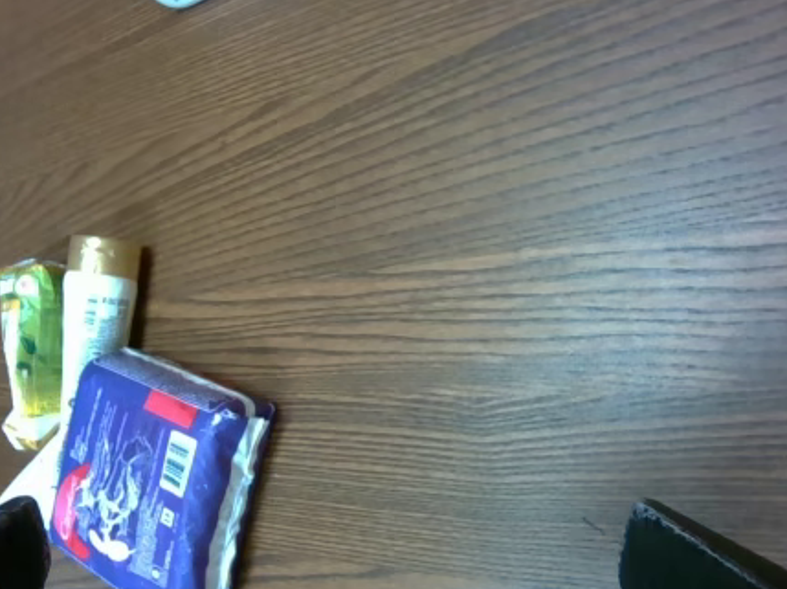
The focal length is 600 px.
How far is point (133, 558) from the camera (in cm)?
33.8
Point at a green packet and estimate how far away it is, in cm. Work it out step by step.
Pixel: (32, 277)
Edges: (31, 259), (31, 448)
Span in pixels = 448 - 259 = 189 px
Actual span ≈ 13.4 cm
Distance = focal length * actual span / span in pixels = 600 * 13.4 / 189 = 42.5 cm
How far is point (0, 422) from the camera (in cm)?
50.3
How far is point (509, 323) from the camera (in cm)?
29.9
